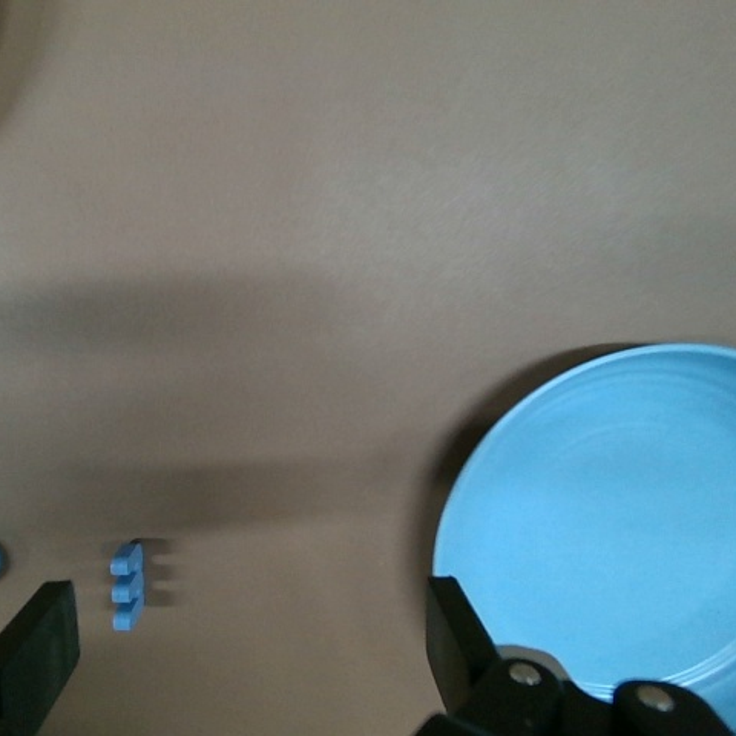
Tell me whether the jaws would still fall short of the blue plate seen at (626, 523) once pushed 55 mm along their axis. Yes.
What direction, left or right, puts the gripper in line with the blue plate seen at (626, 523)? Right.
